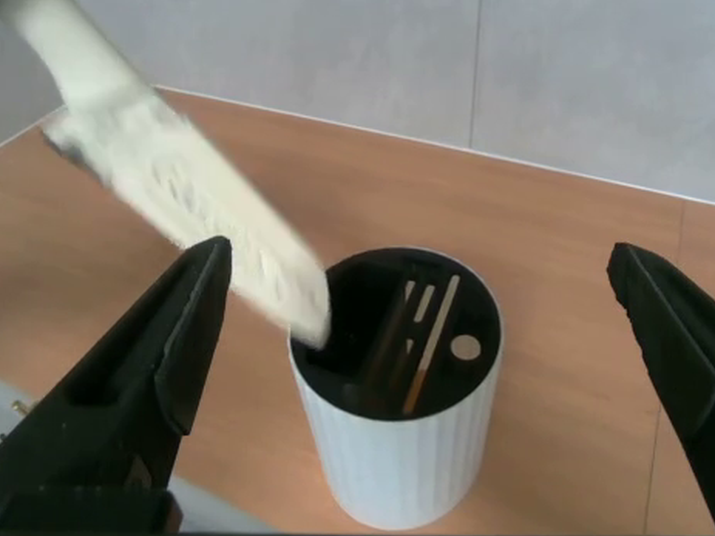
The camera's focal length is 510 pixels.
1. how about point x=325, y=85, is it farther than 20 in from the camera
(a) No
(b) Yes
(b)
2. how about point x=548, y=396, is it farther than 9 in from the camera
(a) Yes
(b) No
(a)
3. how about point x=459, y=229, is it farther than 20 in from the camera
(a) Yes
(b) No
(a)
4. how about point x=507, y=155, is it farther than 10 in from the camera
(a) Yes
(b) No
(a)
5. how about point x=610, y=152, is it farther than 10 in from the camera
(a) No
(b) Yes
(b)
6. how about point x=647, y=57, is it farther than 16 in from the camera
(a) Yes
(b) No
(a)
